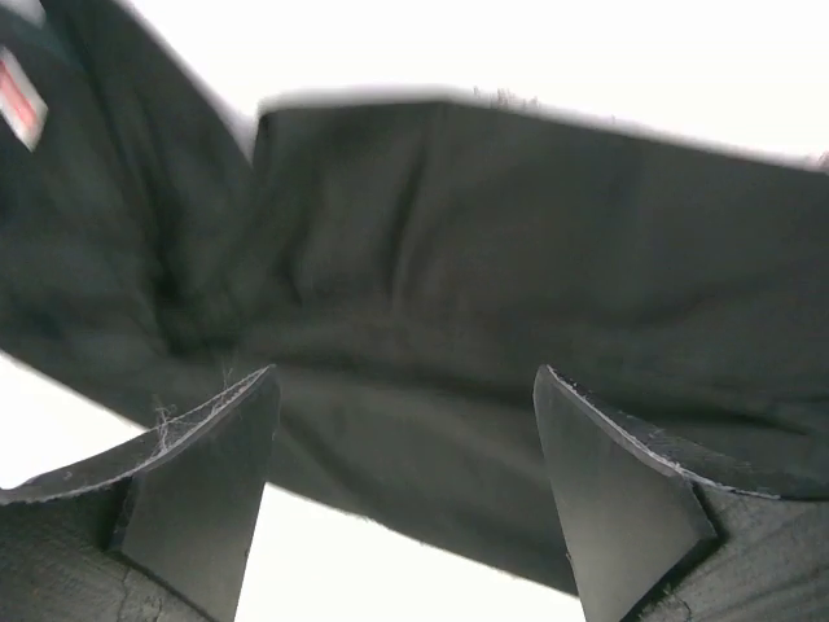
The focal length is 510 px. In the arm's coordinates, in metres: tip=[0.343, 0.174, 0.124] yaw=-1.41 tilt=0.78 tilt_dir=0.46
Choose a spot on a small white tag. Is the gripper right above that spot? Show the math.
Small white tag: at (23, 109)
Spot straight below the gripper: (469, 325)
Error right in the image ≈ -0.270 m
Error up in the image ≈ 0.124 m
Image right, in the arm's axes = (cos(yaw), sin(yaw)) = (cos(-1.41), sin(-1.41)) = (0.160, -0.987)
Image up, in the arm's axes = (-sin(yaw), cos(yaw)) = (0.987, 0.160)
Move = error right * image right + error up * image up = -0.270 * (0.160, -0.987) + 0.124 * (0.987, 0.160) = (0.079, 0.286) m
Target = tip + move = (0.343, 0.174) + (0.079, 0.286) = (0.422, 0.460) m
Length of the move = sqrt(0.079^2 + 0.286^2) = 0.297 m
Lined up (within 0.02 m)? 0.297 >= 0.02, so no
